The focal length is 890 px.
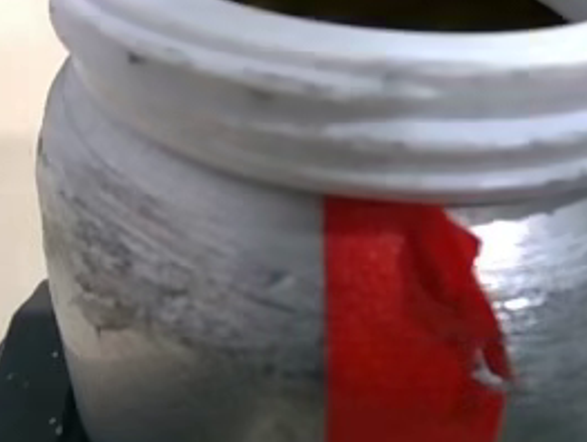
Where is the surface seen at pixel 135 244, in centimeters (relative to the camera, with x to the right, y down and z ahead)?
(-1.0, 0.1, 5.5)

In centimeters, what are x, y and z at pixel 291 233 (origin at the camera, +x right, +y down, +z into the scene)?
(0.0, 0.1, 5.2)

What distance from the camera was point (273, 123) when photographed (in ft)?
0.16

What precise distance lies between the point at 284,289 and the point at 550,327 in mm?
17

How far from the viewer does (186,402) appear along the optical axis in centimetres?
5.6

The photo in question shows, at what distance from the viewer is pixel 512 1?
0.07 meters

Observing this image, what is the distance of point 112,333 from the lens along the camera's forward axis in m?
0.06

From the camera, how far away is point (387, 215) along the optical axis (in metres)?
0.05

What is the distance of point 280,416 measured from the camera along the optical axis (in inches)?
2.14

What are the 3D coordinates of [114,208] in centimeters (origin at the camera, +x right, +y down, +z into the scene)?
(-1.1, -0.1, 5.5)

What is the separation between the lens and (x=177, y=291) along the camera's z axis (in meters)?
0.05

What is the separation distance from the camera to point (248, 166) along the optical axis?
5.1cm

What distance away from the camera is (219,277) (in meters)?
0.05

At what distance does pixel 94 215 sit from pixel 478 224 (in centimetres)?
2.4
